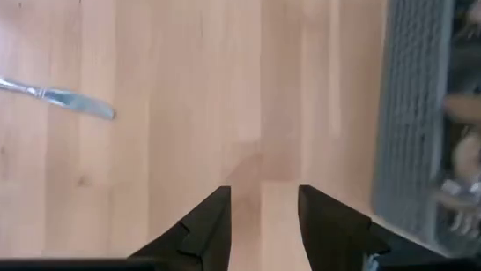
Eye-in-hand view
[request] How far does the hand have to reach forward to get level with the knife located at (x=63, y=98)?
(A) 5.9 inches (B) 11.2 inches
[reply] B
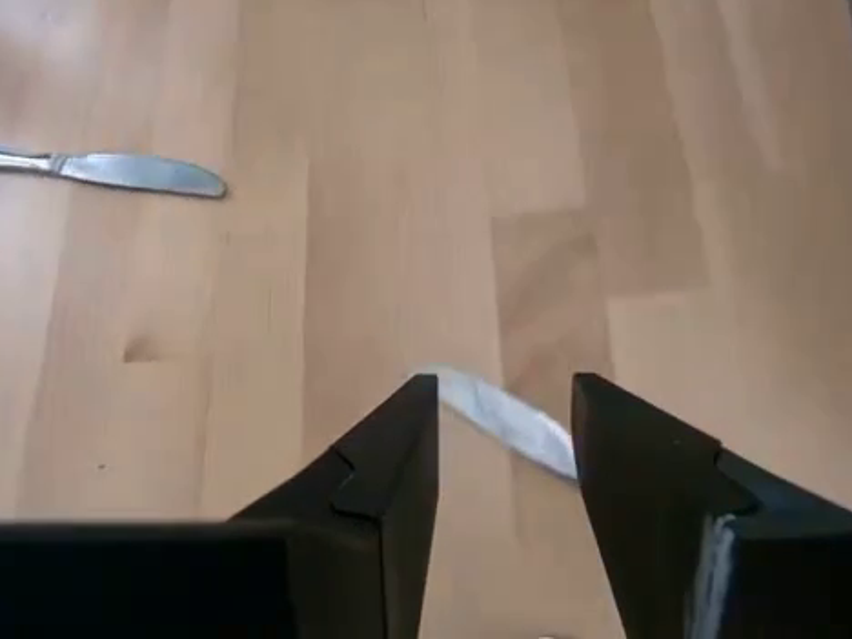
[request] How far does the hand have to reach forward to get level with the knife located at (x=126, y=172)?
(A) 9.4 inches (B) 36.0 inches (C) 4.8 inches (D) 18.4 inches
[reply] A
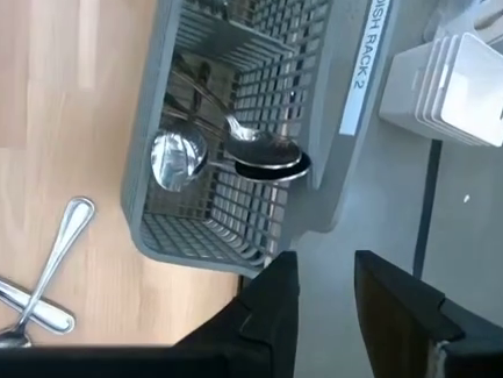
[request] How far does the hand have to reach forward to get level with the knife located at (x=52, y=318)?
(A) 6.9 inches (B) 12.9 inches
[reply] A
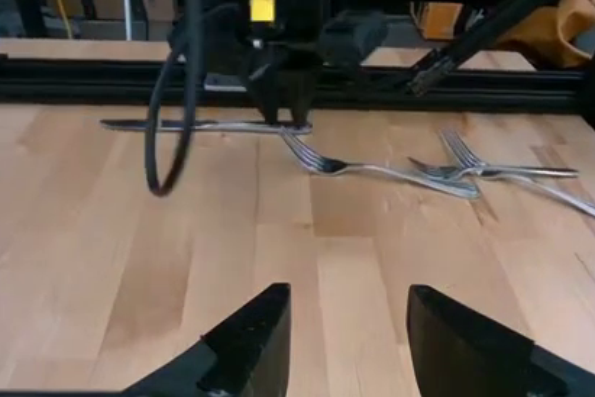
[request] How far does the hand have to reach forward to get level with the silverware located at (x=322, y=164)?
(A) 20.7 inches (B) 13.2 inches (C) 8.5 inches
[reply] B
